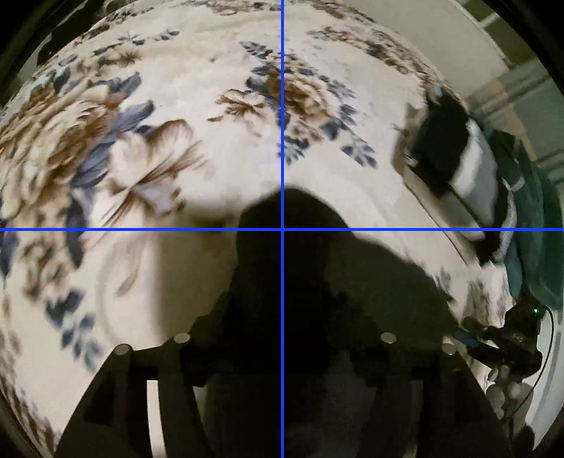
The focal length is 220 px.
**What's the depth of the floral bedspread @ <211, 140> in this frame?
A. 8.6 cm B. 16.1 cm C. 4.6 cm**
B

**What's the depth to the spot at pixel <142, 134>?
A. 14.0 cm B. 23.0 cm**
A

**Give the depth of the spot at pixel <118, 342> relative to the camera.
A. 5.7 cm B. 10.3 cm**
B

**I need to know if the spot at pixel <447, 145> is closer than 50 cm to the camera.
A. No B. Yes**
B

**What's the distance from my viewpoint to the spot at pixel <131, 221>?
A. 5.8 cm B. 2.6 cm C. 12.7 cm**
C

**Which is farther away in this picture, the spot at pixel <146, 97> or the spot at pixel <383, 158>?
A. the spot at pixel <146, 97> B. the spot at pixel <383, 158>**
B

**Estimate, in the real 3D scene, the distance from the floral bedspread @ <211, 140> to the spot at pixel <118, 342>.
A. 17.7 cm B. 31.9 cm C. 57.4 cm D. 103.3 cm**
A

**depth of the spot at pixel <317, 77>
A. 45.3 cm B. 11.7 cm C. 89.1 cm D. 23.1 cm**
D

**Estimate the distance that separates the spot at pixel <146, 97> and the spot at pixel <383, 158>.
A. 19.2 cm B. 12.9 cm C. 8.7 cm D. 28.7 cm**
D

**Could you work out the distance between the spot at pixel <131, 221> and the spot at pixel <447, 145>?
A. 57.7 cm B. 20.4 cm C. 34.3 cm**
C

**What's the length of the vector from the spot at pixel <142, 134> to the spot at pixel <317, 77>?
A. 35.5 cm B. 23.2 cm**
B

